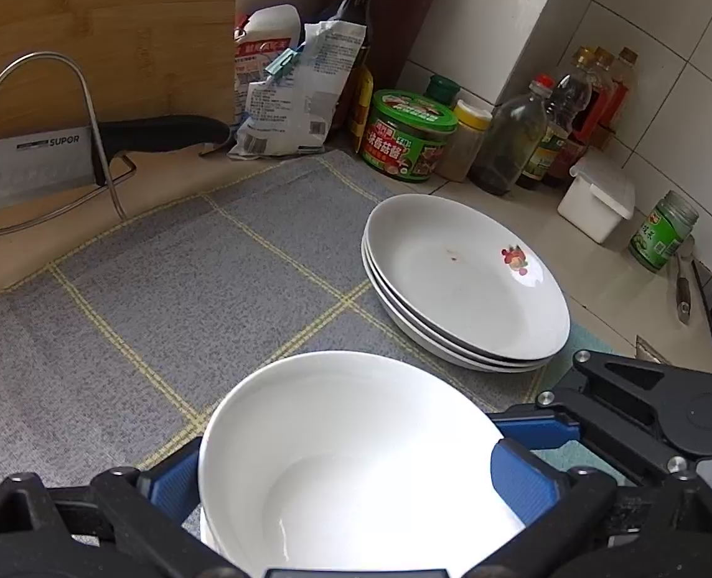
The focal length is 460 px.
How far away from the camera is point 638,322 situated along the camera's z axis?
1.619 ft

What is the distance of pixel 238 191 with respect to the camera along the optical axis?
1.311 feet

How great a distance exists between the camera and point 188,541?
0.067 meters

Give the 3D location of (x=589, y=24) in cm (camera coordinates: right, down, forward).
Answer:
(47.1, -55.6, 75.3)

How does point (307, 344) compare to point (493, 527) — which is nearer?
point (493, 527)

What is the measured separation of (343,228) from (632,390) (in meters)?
0.300

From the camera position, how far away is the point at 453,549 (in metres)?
0.134

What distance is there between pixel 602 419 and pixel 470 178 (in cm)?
49.3

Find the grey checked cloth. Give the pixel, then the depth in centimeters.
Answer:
(144, 321), 26.9 centimeters

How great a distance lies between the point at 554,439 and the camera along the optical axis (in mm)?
160

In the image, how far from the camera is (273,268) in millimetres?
342

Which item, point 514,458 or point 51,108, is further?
point 51,108

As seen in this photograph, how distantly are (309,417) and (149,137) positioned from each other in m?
0.247

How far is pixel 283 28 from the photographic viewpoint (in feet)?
1.407

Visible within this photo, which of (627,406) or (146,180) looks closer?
(627,406)

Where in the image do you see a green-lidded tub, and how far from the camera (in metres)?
[406,134], 0.482 metres

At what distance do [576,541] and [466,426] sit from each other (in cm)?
9.5

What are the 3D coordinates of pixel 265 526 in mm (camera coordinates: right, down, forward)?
(-29, 75, 131)

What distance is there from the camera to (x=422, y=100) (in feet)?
1.734
